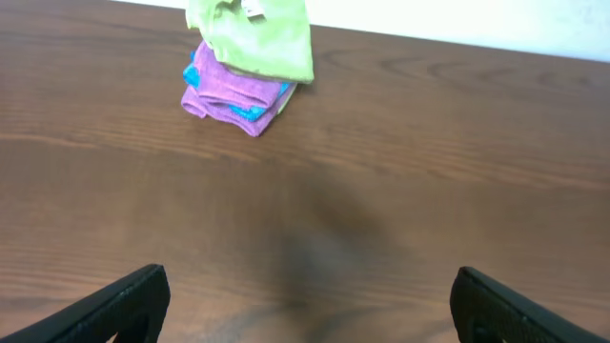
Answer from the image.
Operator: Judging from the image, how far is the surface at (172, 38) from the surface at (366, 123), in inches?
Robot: 14.7
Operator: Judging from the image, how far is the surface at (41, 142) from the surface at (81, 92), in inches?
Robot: 3.8
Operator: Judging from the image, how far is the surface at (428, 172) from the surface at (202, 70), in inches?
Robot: 13.4
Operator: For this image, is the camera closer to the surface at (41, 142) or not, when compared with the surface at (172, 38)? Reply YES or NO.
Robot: YES.
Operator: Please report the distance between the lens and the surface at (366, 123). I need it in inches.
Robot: 19.3
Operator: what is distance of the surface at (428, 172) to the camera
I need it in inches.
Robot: 17.7
